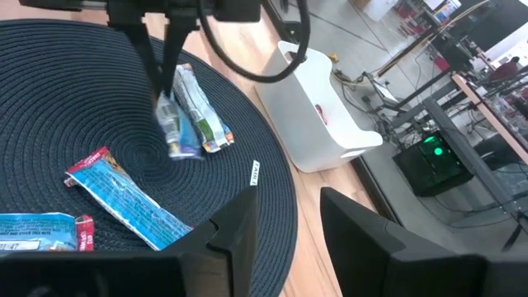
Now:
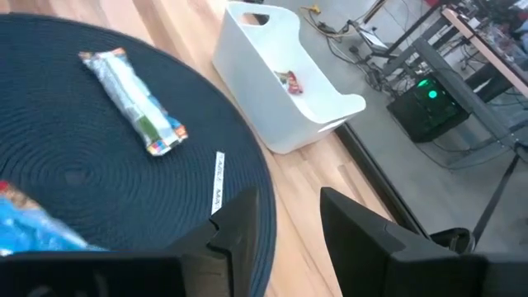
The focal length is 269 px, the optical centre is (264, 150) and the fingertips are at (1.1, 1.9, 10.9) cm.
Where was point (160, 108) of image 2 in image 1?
[216, 115]
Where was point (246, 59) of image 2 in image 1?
[288, 87]
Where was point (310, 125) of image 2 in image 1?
[335, 149]
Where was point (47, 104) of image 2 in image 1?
[132, 97]
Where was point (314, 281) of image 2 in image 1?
[324, 283]
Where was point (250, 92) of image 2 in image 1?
[286, 115]
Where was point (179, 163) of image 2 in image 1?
[224, 163]
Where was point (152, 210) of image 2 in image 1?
[200, 196]
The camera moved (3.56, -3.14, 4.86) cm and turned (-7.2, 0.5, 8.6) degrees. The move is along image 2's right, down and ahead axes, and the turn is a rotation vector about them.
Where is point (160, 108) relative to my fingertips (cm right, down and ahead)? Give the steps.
Match in image 1: (216, 115)
Lens distortion: small
Without the rotation = (216, 115) rotated by (7.2, -0.5, -8.6) degrees = (205, 88)
Parallax in x = 205 − 160 = 45 px
Pixels from centre = 205 − 264 = -59 px
Depth = (focal length × move right − pixels from centre × move ahead) ÷ parallax = (269 × 3.56 − (-59) × 4.86) ÷ 45 = (957.64 − (-286.74)) ÷ 45 = 1244.38 ÷ 45 = 27.7 cm
Right of the camera = (x − centre x) × depth ÷ focal length = (160 − 264) × 27.7 ÷ 269 = -10.7 cm
Down from the camera = (y − centre y) × depth ÷ focal length = (108 − 150) × 27.7 ÷ 269 = -4.3 cm
Offset = (right, down, depth) − fingertips = (-10.7, -4.3, 27.7) − (1.1, 1.9, 10.9) = (-11.8, -6.2, 16.8) cm
Between the fingers? no
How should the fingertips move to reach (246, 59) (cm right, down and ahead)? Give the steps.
Match in image 1: (288, 87)
Lens distortion: small
Without the rotation = (288, 87) rotated by (7.2, -0.5, -8.6) degrees = (274, 47)
Parallax in x = 274 − 246 = 28 px
Pixels from centre = 274 − 264 = 10 px
Depth = (focal length × move right − pixels from centre × move ahead) ÷ parallax = (269 × 3.56 − 10 × 4.86) ÷ 28 = (957.64 − 48.6) ÷ 28 = 909.04 ÷ 28 = 32.5 cm
Right of the camera = (x − centre x) × depth ÷ focal length = (246 − 264) × 32.5 ÷ 269 = -2.2 cm
Down from the camera = (y − centre y) × depth ÷ focal length = (59 − 150) × 32.5 ÷ 269 = -11.0 cm
Offset = (right, down, depth) − fingertips = (-2.2, -11.0, 32.5) − (1.1, 1.9, 10.9) = (-3.3, -12.9, 21.6) cm
Between the fingers? no
